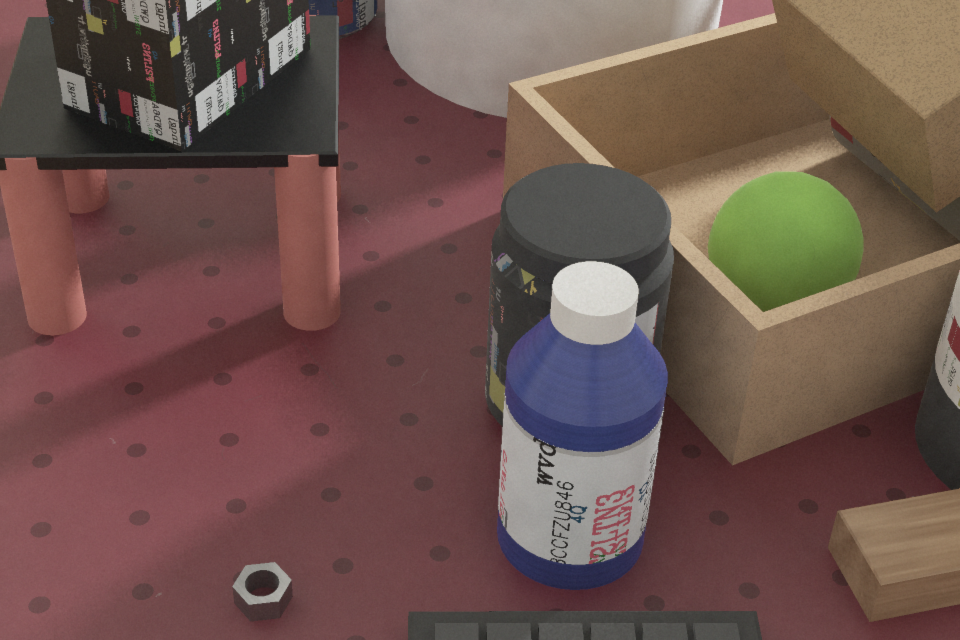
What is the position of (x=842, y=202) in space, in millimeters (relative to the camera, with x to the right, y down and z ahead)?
(161, -52, 695)

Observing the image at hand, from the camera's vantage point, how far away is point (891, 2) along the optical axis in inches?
27.58

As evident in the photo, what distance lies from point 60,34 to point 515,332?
22.5 cm

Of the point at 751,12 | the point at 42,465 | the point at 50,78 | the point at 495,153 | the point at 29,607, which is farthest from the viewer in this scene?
the point at 751,12

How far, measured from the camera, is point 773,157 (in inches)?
32.73

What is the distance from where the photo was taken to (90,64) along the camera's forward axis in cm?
65.0

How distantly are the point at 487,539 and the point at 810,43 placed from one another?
28.2 cm

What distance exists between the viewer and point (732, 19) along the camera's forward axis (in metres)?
0.948

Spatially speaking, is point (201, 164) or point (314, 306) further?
point (314, 306)

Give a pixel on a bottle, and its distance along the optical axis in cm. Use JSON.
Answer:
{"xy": [580, 434], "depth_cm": 55.2}

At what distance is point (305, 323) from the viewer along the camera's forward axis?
0.715 m

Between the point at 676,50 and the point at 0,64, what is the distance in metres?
0.383

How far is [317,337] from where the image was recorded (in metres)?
0.714

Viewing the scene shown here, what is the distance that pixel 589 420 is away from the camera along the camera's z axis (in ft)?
1.802

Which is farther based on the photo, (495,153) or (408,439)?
(495,153)

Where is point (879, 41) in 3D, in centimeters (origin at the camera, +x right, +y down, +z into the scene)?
(17.6, -12.3, 69.1)

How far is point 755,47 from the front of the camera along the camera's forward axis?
79.9 centimetres

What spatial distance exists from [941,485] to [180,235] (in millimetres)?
375
